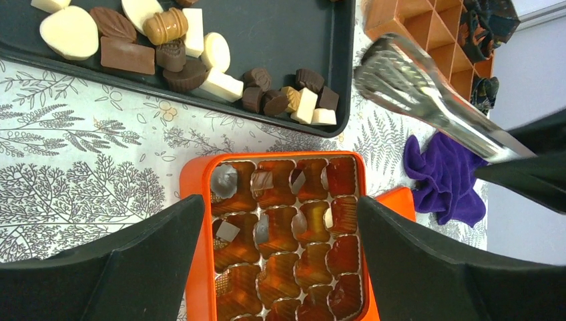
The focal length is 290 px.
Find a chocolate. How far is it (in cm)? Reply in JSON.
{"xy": [124, 56], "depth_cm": 21.0}
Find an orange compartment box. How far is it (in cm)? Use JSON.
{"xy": [296, 277], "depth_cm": 27.8}
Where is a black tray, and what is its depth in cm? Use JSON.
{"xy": [286, 35], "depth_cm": 32.5}
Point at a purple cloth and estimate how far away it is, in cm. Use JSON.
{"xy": [441, 167], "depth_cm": 49.5}
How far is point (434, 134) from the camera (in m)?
0.533
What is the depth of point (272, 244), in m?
0.274
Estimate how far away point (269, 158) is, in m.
0.243
